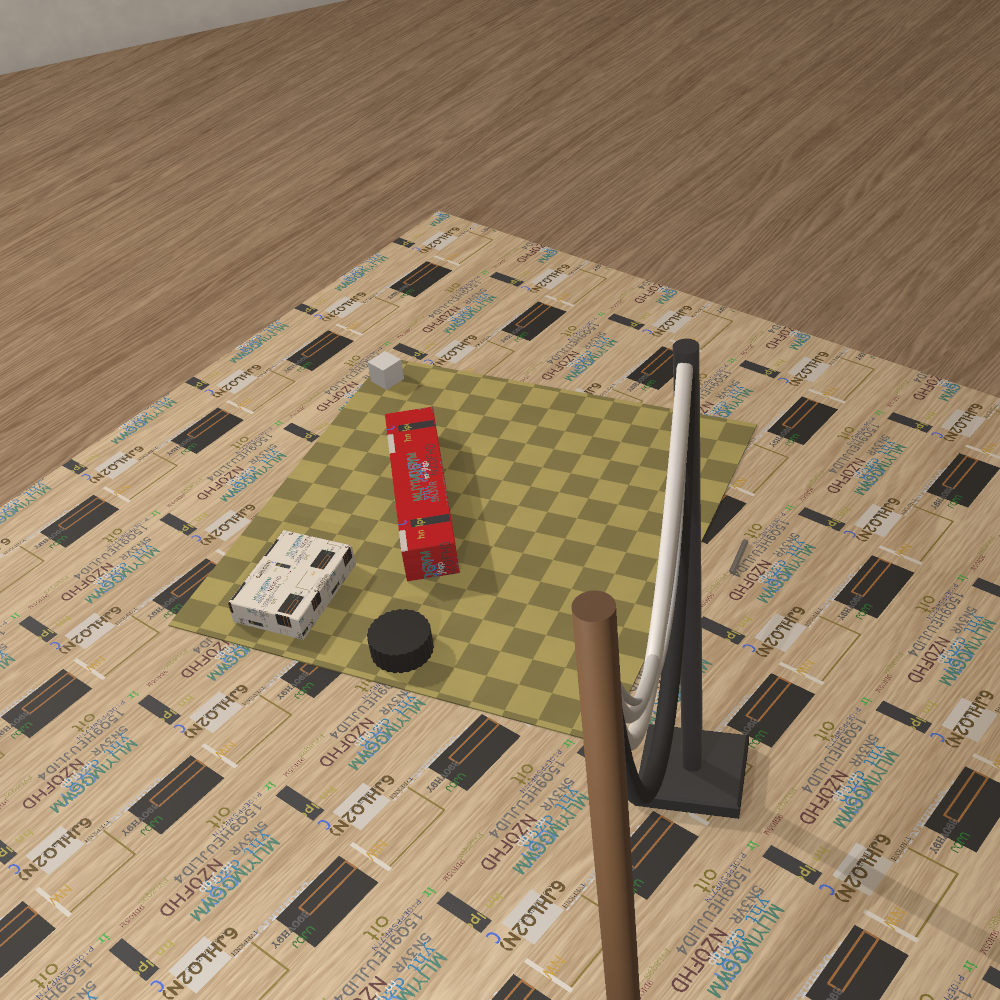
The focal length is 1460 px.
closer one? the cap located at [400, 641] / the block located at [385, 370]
cap
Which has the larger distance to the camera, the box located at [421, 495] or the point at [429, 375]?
point at [429, 375]
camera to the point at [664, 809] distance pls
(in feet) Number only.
3.4
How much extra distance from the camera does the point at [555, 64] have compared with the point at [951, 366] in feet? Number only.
3.5
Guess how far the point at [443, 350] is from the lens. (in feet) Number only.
5.0
